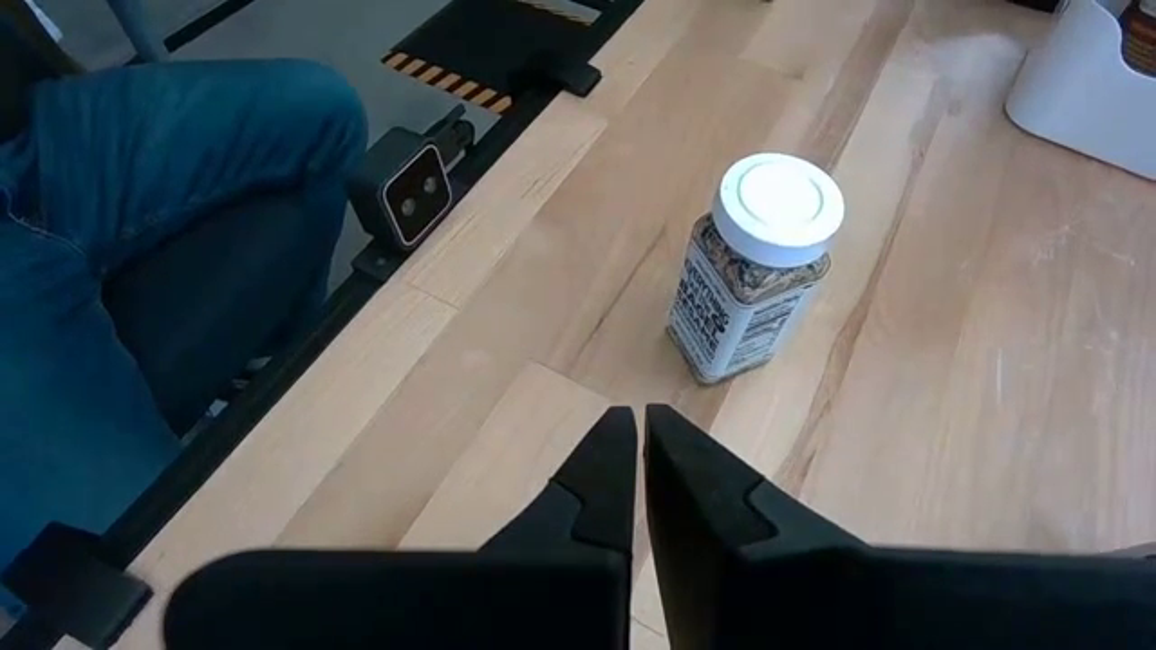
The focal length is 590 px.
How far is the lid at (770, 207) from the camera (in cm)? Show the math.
Physical span ≈ 4.2 cm
Edges: (719, 187), (833, 232)
Apparent span = sqrt((833 - 719)^2 + (232 - 187)^2) = 123 px
Depth = focal length * physical span / apparent span = 590 * 4.2 / 123 = 20.1 cm
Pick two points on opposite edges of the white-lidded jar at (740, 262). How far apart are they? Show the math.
Physical span ≈ 5.2 cm
Edges: (693, 235), (806, 302)
Apparent span = sqrt((806 - 693)^2 + (302 - 235)^2) = 131 px
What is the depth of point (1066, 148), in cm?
37.5
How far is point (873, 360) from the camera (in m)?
0.294
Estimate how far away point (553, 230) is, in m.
0.334
